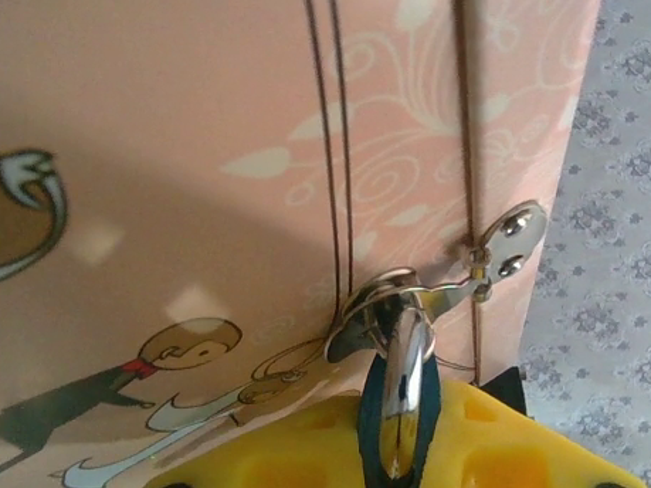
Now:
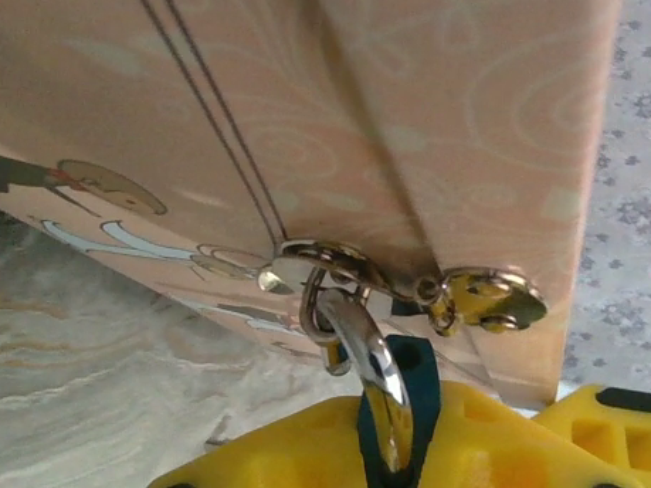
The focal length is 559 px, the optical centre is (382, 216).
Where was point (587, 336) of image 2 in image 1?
hidden
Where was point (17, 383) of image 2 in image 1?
out of view
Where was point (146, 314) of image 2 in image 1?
out of view
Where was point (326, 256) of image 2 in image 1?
moved
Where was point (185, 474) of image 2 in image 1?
on the gripper
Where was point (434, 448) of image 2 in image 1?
on the gripper
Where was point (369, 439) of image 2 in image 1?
on the gripper
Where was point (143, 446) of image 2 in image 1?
out of view
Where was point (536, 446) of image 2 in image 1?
on the gripper
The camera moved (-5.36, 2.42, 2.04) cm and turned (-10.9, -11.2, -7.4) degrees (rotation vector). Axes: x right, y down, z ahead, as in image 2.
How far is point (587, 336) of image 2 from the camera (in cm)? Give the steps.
Same point in image 1: hidden, so can't triangulate
Estimated depth ≈ 64.0 cm
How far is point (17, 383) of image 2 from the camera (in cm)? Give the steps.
Same point in image 1: out of view, so can't triangulate
Estimated depth ≈ 11.1 cm
